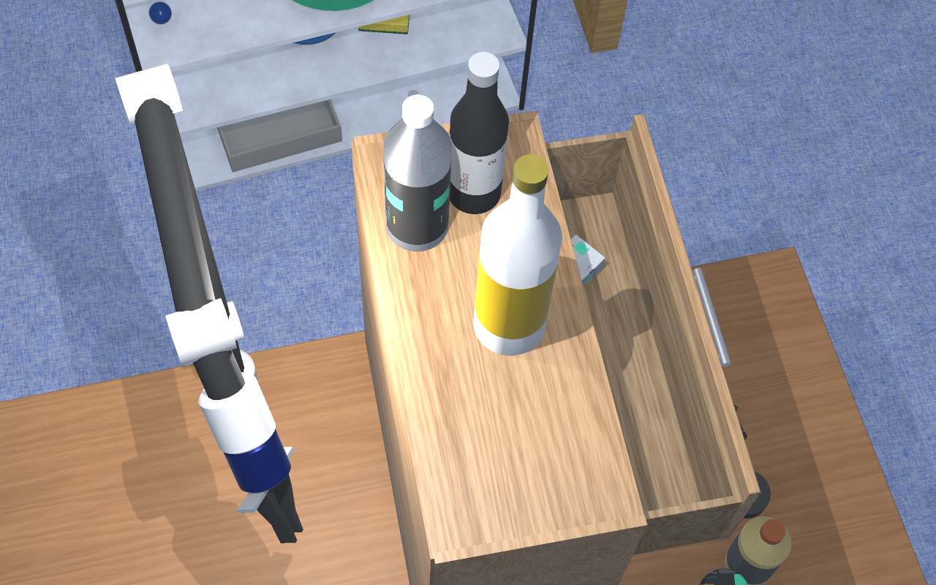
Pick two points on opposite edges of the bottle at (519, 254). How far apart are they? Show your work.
Actual size ≈ 7.3 cm
Opposite edges: (480, 248), (557, 261)
Size in pixels = √((557 − 480)² + (261 − 248)²) = 78 px
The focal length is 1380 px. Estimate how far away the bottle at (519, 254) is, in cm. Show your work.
Depth = focal length × actual size / size in pixels = 1380 × 7.3 / 78 = 129.2 cm
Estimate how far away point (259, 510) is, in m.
1.464
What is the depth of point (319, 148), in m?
3.059
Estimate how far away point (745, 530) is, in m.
1.788
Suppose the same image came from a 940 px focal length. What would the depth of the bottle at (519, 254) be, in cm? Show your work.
Depth = focal length × actual size / size in pixels = 940 × 7.3 / 78 = 88.0 cm
